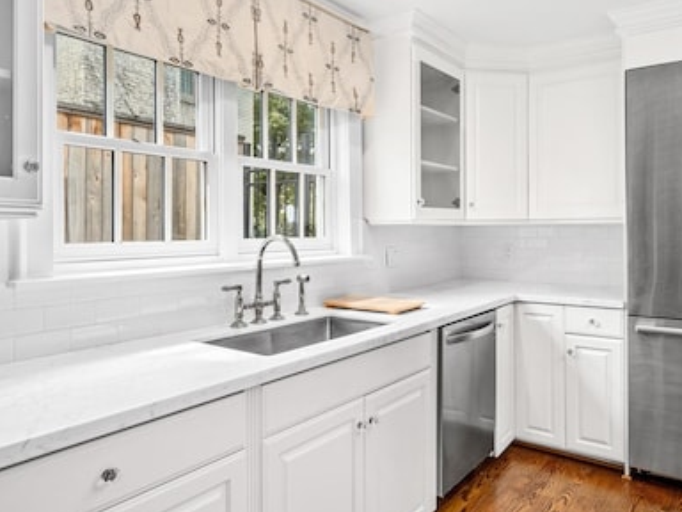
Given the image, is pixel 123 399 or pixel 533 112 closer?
pixel 123 399

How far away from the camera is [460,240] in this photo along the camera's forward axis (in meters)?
3.91

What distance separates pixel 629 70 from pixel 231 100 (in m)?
1.98

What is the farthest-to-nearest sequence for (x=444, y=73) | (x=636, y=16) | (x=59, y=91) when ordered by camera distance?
1. (x=444, y=73)
2. (x=636, y=16)
3. (x=59, y=91)

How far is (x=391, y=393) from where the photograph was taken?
2066 mm

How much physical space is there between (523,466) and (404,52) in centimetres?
233

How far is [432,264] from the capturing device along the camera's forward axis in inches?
142

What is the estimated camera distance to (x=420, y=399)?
225cm

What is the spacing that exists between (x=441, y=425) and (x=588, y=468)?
110 cm

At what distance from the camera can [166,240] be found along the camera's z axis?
86.3 inches

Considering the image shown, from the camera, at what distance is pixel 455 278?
3.86 metres

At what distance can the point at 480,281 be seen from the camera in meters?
3.76

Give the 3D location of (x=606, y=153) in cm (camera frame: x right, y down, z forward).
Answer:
(155, -60, 298)

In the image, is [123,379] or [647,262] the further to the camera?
[647,262]

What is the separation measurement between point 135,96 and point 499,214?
7.13 feet

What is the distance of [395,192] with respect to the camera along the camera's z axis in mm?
2844

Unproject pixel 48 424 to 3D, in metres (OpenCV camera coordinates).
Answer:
(-0.59, 0.34, 1.14)

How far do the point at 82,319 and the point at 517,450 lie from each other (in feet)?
8.03

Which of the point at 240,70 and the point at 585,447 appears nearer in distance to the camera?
the point at 240,70

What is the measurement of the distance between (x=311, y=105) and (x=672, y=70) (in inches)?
70.2

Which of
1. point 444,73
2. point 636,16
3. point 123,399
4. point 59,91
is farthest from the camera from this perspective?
point 444,73

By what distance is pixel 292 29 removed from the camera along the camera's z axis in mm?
2371

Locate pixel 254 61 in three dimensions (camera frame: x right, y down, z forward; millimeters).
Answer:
(-351, -808, 2210)
